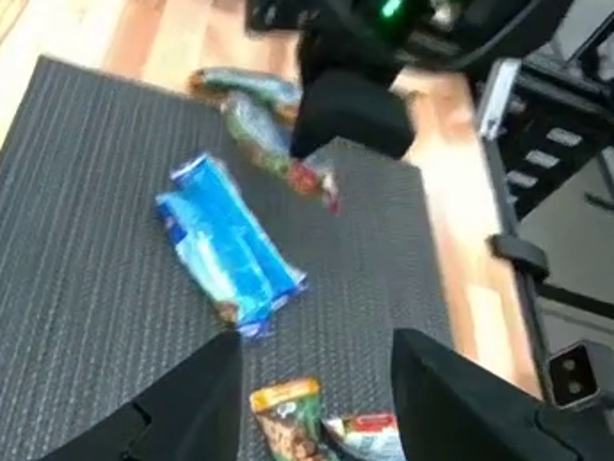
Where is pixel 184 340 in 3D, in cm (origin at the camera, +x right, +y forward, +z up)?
(-8.0, 36.5, -7.1)

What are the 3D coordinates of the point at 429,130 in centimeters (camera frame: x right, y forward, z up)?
(13.0, 63.3, 10.6)

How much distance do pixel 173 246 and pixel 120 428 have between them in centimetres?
34.7

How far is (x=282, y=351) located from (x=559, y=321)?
175.9cm

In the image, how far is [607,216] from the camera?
2437 mm

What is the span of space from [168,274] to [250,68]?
0.263 meters

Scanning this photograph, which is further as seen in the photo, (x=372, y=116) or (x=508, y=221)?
(x=508, y=221)

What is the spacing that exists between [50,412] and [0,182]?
167 millimetres

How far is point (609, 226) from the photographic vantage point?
7.859ft

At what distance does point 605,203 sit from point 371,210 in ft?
7.571

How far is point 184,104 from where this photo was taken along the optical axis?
499 millimetres

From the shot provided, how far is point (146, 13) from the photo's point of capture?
1.833 feet

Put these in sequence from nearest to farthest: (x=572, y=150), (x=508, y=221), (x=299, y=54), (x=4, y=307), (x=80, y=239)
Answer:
(x=4, y=307) → (x=80, y=239) → (x=299, y=54) → (x=508, y=221) → (x=572, y=150)

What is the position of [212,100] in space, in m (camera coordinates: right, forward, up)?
(-0.085, 0.517, 0.116)

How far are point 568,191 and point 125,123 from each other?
232.1 centimetres

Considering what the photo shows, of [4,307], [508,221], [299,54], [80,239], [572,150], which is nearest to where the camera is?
[4,307]

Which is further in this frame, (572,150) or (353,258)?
(572,150)

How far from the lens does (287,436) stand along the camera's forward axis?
339 millimetres

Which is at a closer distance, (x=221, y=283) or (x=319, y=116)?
(x=319, y=116)

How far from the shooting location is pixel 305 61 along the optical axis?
409mm

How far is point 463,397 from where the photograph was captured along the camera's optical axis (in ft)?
0.251

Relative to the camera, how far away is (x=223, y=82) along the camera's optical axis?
0.507 metres

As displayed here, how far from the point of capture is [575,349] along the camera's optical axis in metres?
0.454
